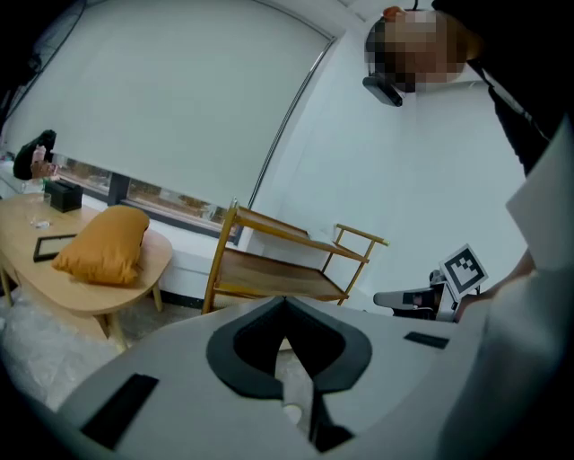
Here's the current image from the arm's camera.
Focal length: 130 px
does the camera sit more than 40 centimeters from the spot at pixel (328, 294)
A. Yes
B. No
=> A. Yes
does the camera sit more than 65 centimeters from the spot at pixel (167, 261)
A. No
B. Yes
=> A. No
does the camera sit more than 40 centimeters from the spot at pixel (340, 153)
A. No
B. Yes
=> B. Yes
